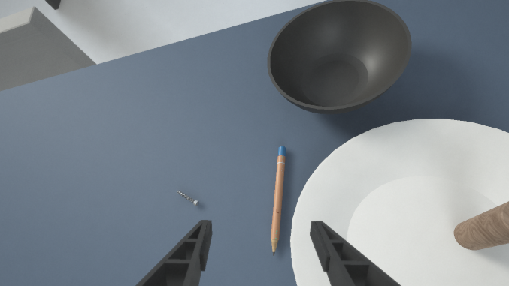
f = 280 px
**Question:** What's the remaining forward stroke to the pen, in m? Just the number.
**Answer:** 0.097

**Question:** The cylinder: offset from the fingertips, in the hand frame, in m? Just the number. Positive means right and down and forward.
**Answer:** 0.139, -0.007, -0.007

**Question:** Alignment to the bowl at <339, 55>, two components please: lateral and vertical. (Unit: m) Just the number. Positive means right and down.
**Answer:** 0.094, -0.103

**Question:** Please find the distance between the bolt and the gripper's fingertips. (Unit: m) Just the number.
**Answer:** 0.149

**Question:** the move, not forward, that aims the claw at pixel <49, 273>, in m? Just the number. Positive means right and down.
**Answer:** -0.240, 0.135

**Question:** how far sideways is the pen from the tool tip
(Unit: m) Just the number. Positive means right.
**Answer:** 0.023

